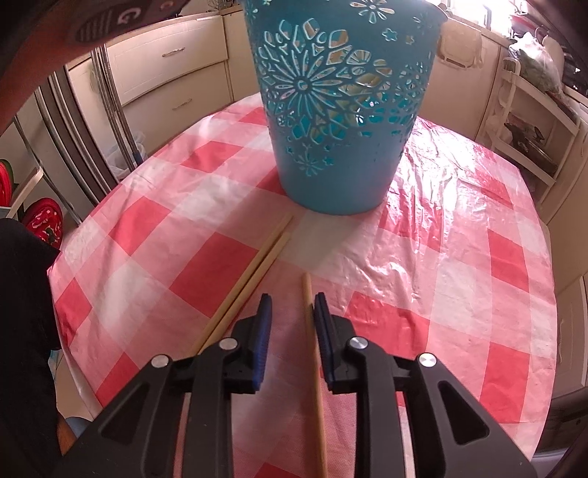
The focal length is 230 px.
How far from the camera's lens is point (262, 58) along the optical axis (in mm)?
90

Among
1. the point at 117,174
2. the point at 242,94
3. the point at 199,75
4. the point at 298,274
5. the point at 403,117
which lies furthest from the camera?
the point at 242,94

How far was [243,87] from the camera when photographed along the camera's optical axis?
1.167 meters

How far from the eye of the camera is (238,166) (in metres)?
0.214

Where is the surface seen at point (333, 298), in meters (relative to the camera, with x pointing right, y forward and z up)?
(0.024, 0.130, -0.031)

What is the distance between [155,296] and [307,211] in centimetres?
12.9

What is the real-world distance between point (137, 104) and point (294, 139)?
114.3 centimetres

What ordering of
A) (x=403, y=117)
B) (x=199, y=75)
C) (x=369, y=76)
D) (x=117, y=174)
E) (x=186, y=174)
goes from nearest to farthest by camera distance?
(x=369, y=76) → (x=403, y=117) → (x=186, y=174) → (x=117, y=174) → (x=199, y=75)

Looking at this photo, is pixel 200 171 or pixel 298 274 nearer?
pixel 298 274

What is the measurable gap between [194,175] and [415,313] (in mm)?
227

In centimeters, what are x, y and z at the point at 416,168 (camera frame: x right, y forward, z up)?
(13.1, 20.6, 8.3)

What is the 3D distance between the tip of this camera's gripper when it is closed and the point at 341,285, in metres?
0.032

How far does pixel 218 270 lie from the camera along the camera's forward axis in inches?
5.68

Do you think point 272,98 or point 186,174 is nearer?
point 272,98

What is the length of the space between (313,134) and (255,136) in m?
0.161

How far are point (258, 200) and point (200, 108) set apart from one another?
1.336 m

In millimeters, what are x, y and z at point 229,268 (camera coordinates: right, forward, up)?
(-43, 145, -15)

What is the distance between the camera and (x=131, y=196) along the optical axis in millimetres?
195

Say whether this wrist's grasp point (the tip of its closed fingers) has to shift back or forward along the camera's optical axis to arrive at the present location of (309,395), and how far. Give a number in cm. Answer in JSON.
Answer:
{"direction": "back", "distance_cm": 3.2}

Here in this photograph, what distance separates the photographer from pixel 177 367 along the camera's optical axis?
66 millimetres

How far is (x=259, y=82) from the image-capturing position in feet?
0.367

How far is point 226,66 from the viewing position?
105.7 centimetres

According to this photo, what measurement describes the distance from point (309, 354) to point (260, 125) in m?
0.273

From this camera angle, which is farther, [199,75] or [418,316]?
[199,75]

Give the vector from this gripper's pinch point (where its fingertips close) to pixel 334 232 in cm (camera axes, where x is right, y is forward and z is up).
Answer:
(2.8, 3.1, 4.6)

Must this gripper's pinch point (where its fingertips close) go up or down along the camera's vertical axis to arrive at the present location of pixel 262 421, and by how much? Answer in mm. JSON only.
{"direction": "down", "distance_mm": 53}

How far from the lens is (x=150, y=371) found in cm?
5.5
